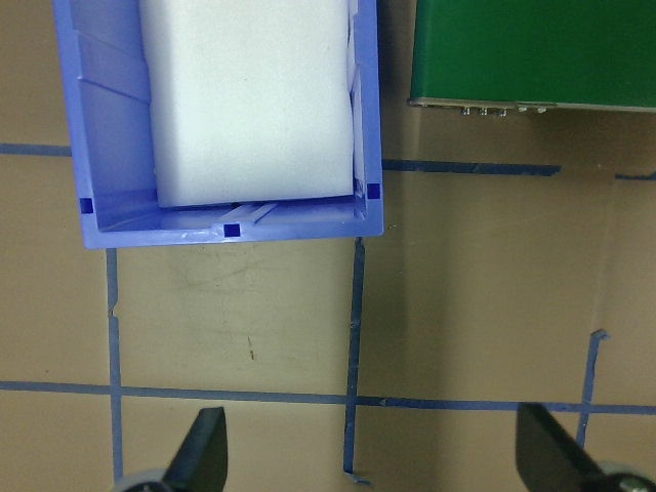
So how far away from us is the spot at column 327, row 378 in this picture? Answer: 48.4 cm.
Tell me the distance from the camera to the spot at column 493, row 99. Answer: 36.7 cm.
Looking at this photo, what's the depth of the spot at column 379, row 70? Answer: 43.1 cm.
Tell me how far into the scene the spot at column 585, row 419 sits, measured from the camera. Answer: 48.8 cm.
Could you estimate how far the spot at column 329, row 476 is from the camera? Answer: 50.3 cm.
